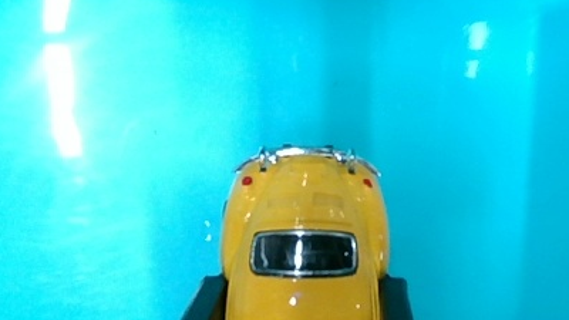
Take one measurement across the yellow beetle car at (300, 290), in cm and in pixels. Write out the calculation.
Physical span ≈ 3.5 cm
Endpoints: (228, 290), (377, 290)
Span in pixels = 377 - 228 = 149 px
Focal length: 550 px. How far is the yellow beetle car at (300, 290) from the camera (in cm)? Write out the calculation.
Distance = focal length · physical span / span in pixels = 550 · 3.5 / 149 = 12.9 cm
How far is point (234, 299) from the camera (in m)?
0.13
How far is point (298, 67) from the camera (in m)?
0.23
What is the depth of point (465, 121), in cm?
25.0
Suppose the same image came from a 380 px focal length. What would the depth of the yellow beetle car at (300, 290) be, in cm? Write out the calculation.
Distance = focal length · physical span / span in pixels = 380 · 3.5 / 149 = 8.9 cm
